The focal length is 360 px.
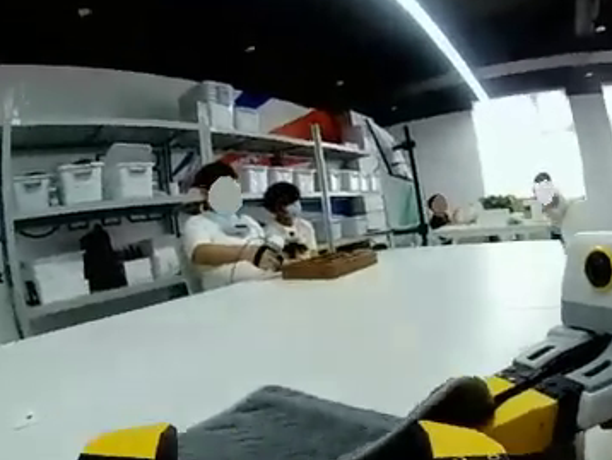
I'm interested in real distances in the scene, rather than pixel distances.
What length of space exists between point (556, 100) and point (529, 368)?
21.139 feet

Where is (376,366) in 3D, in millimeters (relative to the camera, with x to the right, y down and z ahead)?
(98, 183, 459)

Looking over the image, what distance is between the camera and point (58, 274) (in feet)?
6.198

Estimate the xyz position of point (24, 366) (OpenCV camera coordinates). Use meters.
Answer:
(-0.581, 0.266, 0.541)

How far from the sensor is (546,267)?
3.007ft

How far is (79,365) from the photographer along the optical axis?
55.0cm

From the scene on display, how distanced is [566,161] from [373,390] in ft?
19.977

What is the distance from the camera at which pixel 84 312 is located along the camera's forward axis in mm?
2341

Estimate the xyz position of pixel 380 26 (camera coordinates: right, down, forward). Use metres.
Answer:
(0.774, -2.103, 3.255)

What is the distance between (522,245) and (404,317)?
44.47 inches

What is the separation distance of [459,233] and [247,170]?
1.937 m

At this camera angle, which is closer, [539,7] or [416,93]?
[539,7]

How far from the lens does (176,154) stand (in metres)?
3.139

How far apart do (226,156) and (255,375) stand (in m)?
3.412

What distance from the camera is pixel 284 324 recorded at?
0.731m

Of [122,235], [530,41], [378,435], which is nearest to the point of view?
[378,435]

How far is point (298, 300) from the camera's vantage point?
3.152ft

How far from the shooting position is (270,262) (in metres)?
1.506

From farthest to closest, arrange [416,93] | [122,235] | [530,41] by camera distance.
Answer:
[416,93] → [530,41] → [122,235]

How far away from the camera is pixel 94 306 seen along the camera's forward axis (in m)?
2.421

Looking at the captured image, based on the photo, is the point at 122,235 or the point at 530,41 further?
the point at 530,41

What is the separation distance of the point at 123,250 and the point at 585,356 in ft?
9.891

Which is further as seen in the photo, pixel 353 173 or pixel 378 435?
pixel 353 173
